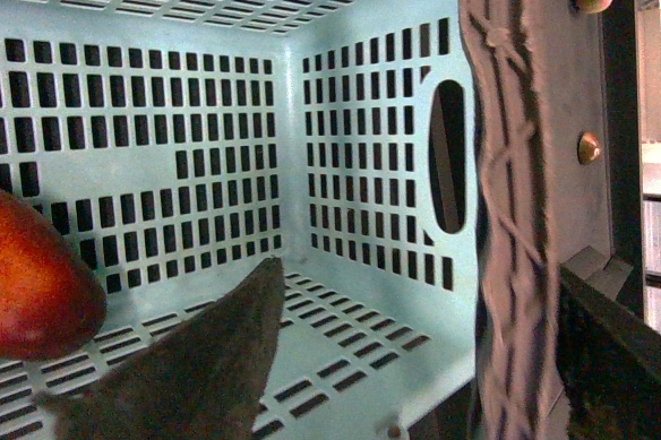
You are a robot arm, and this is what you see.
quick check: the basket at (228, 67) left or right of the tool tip left
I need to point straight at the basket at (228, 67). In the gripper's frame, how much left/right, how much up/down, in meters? left by 0.113 m / down by 0.036 m
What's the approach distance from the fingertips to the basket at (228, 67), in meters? 0.272 m
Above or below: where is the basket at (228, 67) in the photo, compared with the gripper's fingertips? above
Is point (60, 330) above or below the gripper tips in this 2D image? below
